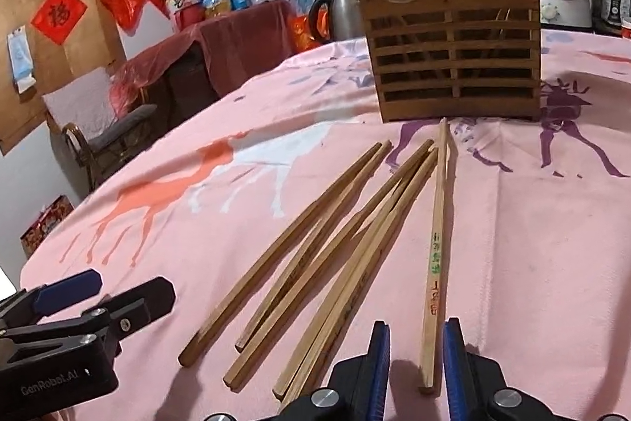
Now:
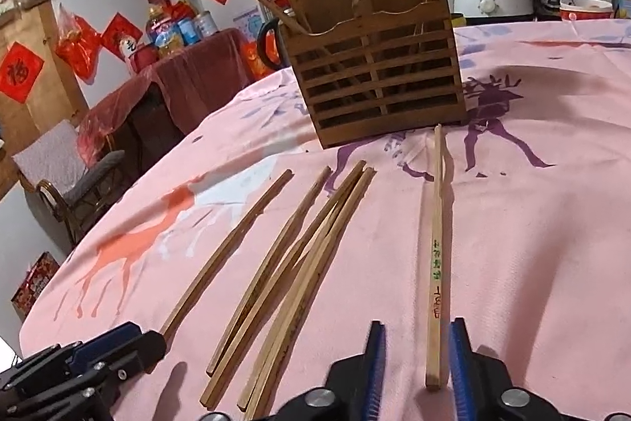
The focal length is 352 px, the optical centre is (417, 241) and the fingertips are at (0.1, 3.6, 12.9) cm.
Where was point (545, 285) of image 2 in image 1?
out of view
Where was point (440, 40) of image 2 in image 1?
[522, 31]
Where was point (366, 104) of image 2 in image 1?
[438, 83]
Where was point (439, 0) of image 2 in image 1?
out of view
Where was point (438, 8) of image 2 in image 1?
out of view
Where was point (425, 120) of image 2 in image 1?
[496, 110]
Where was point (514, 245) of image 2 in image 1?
[606, 250]
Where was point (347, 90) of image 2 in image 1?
[419, 65]
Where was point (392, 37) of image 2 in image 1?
[474, 19]
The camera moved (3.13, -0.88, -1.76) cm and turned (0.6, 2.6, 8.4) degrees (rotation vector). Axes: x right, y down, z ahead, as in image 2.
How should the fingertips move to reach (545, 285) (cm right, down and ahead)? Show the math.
In image 1: out of view, so can't triangulate
Depth by eye ≈ 15.5 cm
Right of the camera ≈ 6.0 cm
Down from the camera ≈ 2.0 cm
Offset = (right, down, depth) - fingertips = (6.0, 2.0, 15.5) - (0.1, 3.6, 12.9) = (5.9, -1.6, 2.6) cm
Between the fingers? no
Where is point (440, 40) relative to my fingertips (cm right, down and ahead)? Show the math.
In image 1: (522, 31)
Lens distortion: too large to triangulate
Depth by eye ≈ 25.9 cm
Right of the camera ≈ 1.9 cm
Down from the camera ≈ -16.7 cm
Offset = (right, down, depth) - fingertips = (1.9, -16.7, 25.9) - (0.1, 3.6, 12.9) = (1.8, -20.3, 13.0) cm
Between the fingers? no
